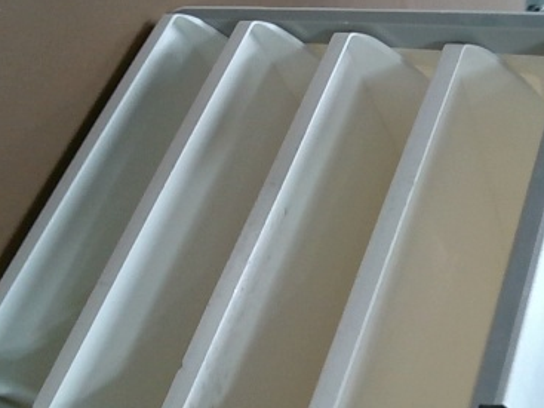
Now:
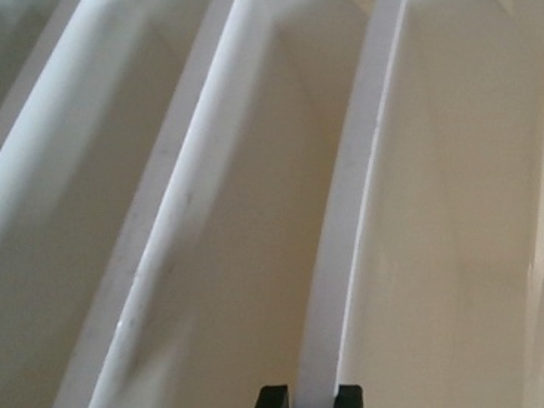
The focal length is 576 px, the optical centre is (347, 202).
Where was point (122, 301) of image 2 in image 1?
[239, 276]
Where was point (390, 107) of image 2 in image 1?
[425, 168]
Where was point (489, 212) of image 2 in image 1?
[491, 246]
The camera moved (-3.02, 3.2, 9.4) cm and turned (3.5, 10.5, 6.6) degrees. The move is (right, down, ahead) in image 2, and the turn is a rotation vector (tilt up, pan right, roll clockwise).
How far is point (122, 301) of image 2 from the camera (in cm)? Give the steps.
In image 1: (239, 276)
Lens distortion: small
With the camera's turn undone = (239, 276) rotated by (-3.5, -10.5, -6.6) degrees = (135, 336)
Disparity in y = 336 − 301 = 35 px
Pixels from centre = 336 − 202 = 134 px
Depth = (focal length × move down − pixels from centre × move ahead) / disparity = (576 × 3.2 − 134 × 9.4) / 35 = (1843.2 − 1259.6) / 35 = 583.6 / 35 = 16.7 cm
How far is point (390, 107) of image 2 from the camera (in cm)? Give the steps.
In image 1: (425, 168)
Lens distortion: small
With the camera's turn undone = (425, 168) rotated by (-3.5, -10.5, -6.6) degrees = (317, 201)
Disparity in y = 201 − 107 = 94 px
Pixels from centre = 201 − 202 = -1 px
Depth = (focal length × move down − pixels from centre × move ahead) / disparity = (576 × 3.2 − (-1) × 9.4) / 94 = (1843.2 − (-9.4)) / 94 = 1852.6 / 94 = 19.7 cm
